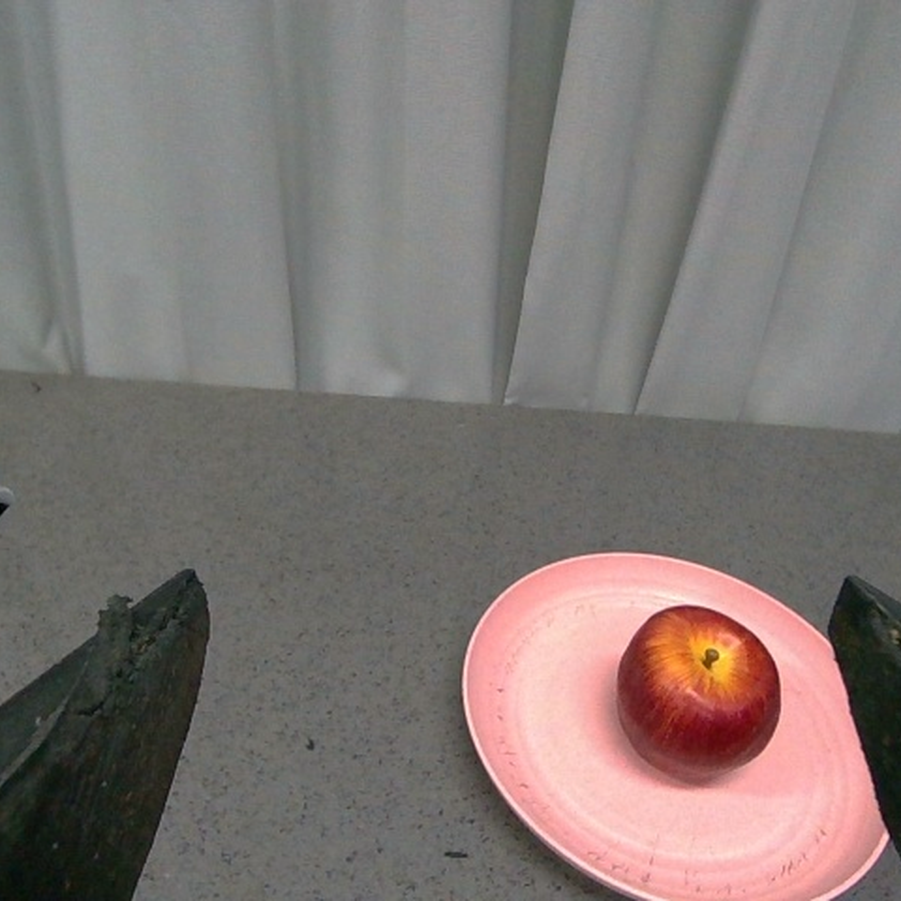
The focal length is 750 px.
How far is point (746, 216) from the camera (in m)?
0.61
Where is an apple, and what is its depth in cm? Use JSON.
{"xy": [697, 676], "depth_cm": 36.1}
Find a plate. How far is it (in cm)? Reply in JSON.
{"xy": [789, 826], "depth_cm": 36.9}
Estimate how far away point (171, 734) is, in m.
0.09
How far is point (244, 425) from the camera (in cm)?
66.9
